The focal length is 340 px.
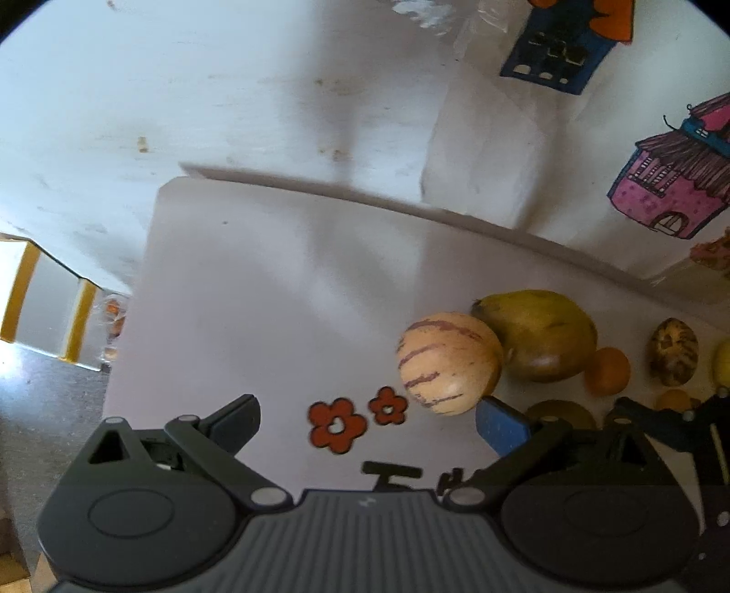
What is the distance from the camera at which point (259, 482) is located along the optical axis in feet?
0.211

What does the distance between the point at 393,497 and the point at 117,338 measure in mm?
893

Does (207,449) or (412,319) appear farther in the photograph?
(412,319)

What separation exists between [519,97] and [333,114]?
93mm

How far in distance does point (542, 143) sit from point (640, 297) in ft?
0.612

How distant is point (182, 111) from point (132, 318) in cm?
13.5

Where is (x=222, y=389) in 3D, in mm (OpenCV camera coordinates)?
(-82, 41, 175)

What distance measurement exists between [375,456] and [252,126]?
0.202 m

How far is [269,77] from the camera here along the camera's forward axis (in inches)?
5.25

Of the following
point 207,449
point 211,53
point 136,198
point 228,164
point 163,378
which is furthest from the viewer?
point 136,198

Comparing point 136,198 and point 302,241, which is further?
point 136,198

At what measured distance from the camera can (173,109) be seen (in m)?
0.153

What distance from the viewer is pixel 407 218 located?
0.693 ft

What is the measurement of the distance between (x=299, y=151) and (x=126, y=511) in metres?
0.197

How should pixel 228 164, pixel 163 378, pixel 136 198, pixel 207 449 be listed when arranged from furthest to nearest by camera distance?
pixel 136 198
pixel 228 164
pixel 163 378
pixel 207 449

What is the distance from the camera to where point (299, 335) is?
18.8cm

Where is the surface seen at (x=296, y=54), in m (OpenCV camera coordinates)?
(-0.033, -0.121, 0.119)

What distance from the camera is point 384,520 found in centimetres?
5.3

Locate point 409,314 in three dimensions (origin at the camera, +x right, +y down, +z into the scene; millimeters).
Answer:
(24, -1, 197)

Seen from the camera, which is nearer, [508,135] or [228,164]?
[508,135]

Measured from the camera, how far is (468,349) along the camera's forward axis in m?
0.147

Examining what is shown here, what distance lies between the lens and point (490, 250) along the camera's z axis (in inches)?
8.39

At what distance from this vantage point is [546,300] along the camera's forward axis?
16.2cm
